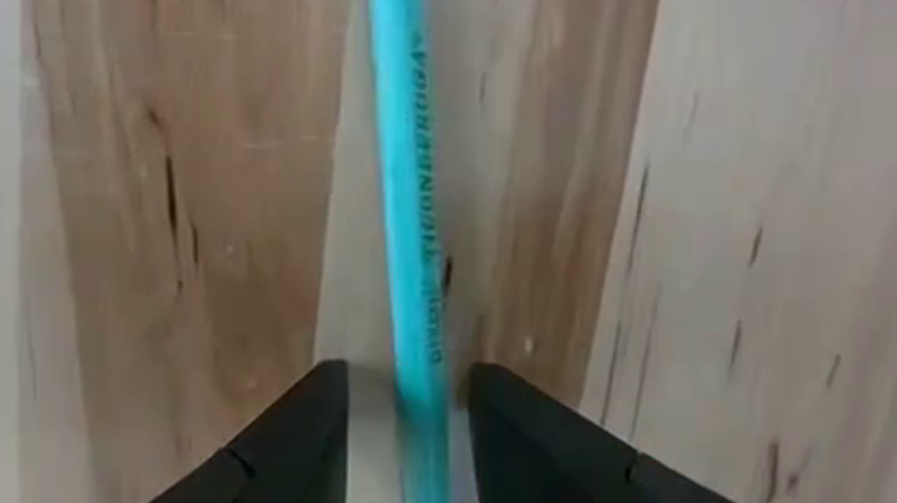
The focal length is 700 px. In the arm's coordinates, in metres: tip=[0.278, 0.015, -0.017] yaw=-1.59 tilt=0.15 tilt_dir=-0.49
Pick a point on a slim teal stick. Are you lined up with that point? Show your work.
Slim teal stick: at (401, 164)
Going straight down, the gripper lands at: (419, 398)
Gap right in the picture ≈ -0.005 m
Gap up in the picture ≈ 0.037 m
Picture right, in the arm's axes = (cos(yaw), sin(yaw)) = (cos(-1.59), sin(-1.59)) = (-0.019, -1.000)
Picture up, in the arm's axes = (-sin(yaw), cos(yaw)) = (1.000, -0.019)
Move = gap right × picture right + gap up × picture up = -0.005 × (-0.019, -1.000) + 0.037 × (1.000, -0.019) = (0.037, 0.004) m
New position = tip + move = (0.278, 0.015) + (0.037, 0.004) = (0.315, 0.019) m
Length of the move = √(0.037² + 0.004²) = 0.037 m
Lined up (within 0.02 m)? 0.037 ≥ 0.02, so no
